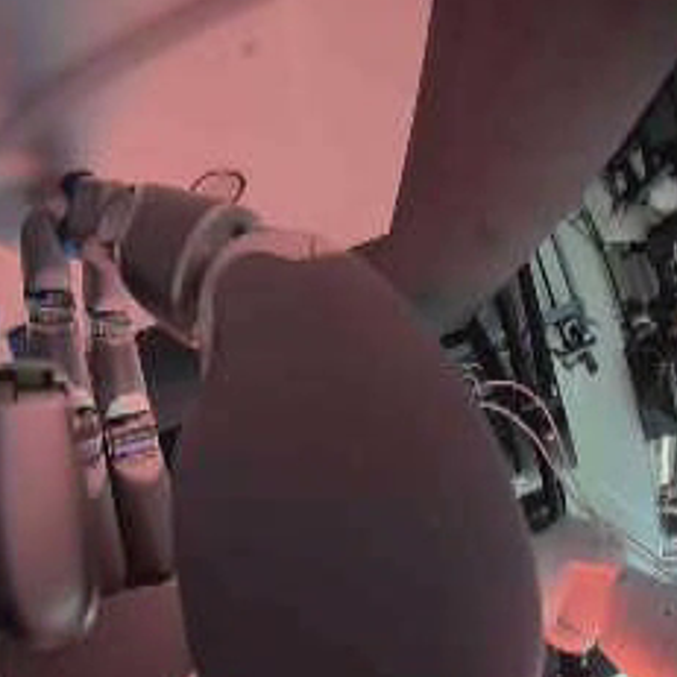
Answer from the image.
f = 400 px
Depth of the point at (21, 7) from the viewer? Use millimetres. 56 millimetres
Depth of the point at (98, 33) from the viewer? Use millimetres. 72 millimetres
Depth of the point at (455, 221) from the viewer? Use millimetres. 275 millimetres
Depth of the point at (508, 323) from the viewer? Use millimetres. 574 millimetres
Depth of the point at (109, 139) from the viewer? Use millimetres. 95 millimetres
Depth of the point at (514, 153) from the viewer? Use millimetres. 223 millimetres
